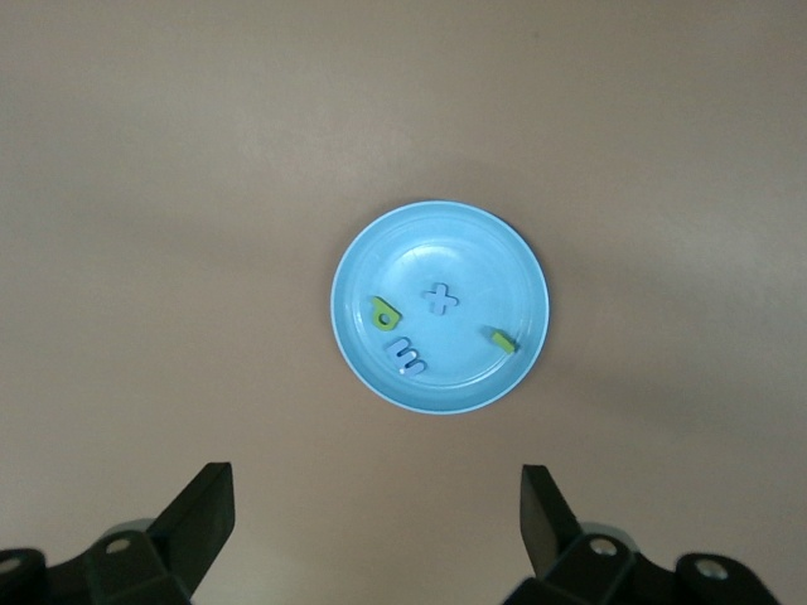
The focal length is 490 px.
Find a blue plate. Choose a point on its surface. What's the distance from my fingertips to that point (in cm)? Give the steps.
Where the fingertips would meet: pixel (376, 492), depth ≈ 16.4 cm
Blue plate: pixel (441, 299), depth ≈ 46.1 cm
Ahead = object depth - fingertip depth = 46.1 - 16.4 = 29.7 cm
Right of the fingertips ≈ 4.3 cm
Down from the fingertips ≈ -7.0 cm
Straight-line distance = √(ahead² + right² + down²) = √(29.7² + 4.3² + (-7.0)²) = 30.8 cm
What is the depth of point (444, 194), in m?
0.45
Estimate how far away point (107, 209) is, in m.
0.50
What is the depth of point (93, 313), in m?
0.53
